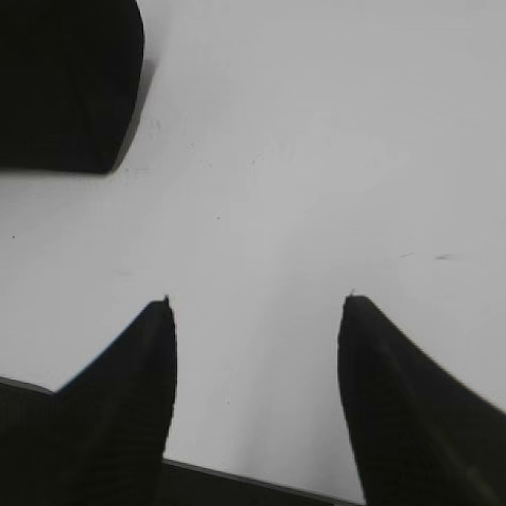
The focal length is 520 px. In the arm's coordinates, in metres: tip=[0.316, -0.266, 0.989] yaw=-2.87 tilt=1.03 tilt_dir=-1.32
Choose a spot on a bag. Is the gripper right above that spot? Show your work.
Bag: pixel (42, 83)
Going straight down, the gripper lands at: (242, 493)
Error right in the image ≈ -0.143 m
Error up in the image ≈ 0.253 m
Image right, in the arm's axes = (cos(yaw), sin(yaw)) = (cos(-2.87), sin(-2.87)) = (-0.963, -0.268)
Image up, in the arm's axes = (-sin(yaw), cos(yaw)) = (0.268, -0.963)
Move = error right × image right + error up × image up = -0.143 × (-0.963, -0.268) + 0.253 × (0.268, -0.963) = (0.206, -0.205) m
Goal = tip + move = (0.316, -0.266) + (0.206, -0.205) = (0.522, -0.471) m
Distance to move = √(0.206² + (-0.205)²) = 0.291 m
Lined up (within 0.02 m)? 0.291 ≥ 0.02, so no
